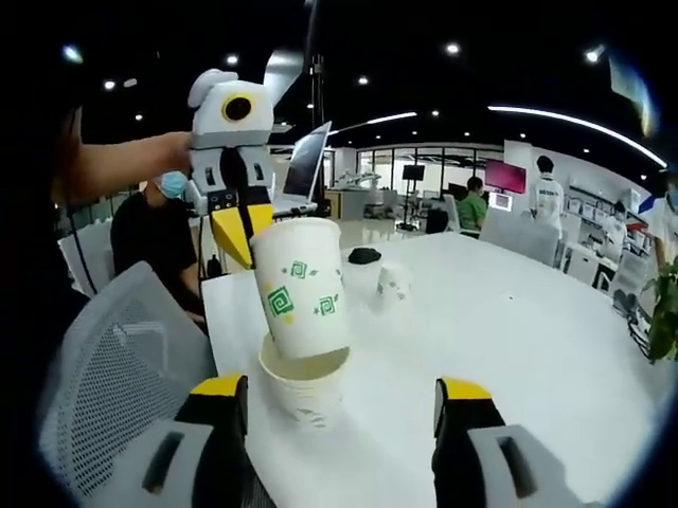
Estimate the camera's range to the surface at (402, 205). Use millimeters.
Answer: The surface at (402, 205) sits about 5194 millimeters away.
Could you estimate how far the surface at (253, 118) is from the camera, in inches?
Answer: Roughly 6.0 inches.
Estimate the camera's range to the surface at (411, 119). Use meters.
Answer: Approximately 3.952 meters.
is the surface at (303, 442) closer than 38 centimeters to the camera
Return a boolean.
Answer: True
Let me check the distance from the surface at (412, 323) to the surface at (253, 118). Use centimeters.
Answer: About 37.3 centimeters, straight-line.
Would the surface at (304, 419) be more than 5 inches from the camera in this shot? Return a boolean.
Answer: True
